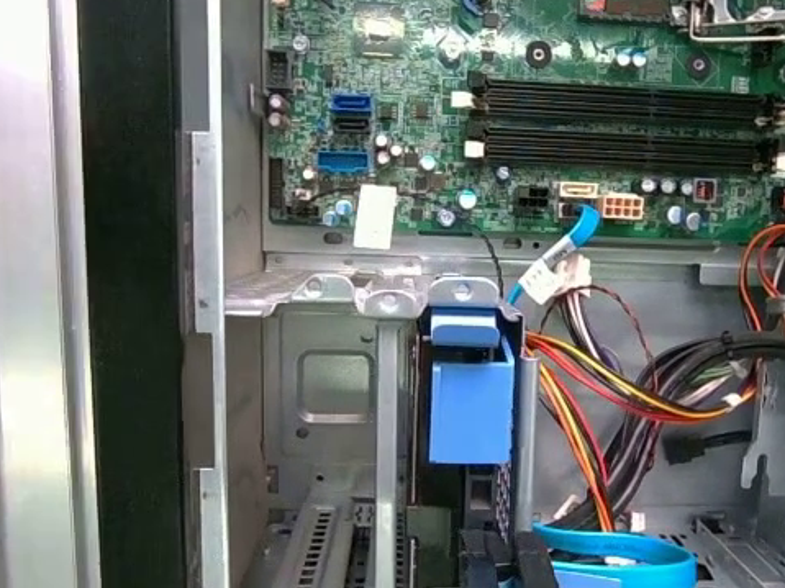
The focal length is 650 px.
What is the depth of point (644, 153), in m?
0.295
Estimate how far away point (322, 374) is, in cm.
31.6
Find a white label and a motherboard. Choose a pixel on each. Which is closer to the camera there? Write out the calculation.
White label: at (376, 208), depth ≈ 23.6 cm
Motherboard: at (492, 64), depth ≈ 29.0 cm
Comparison: 23.6 < 29.0
Closer to the camera: white label
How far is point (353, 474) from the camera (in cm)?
32.3
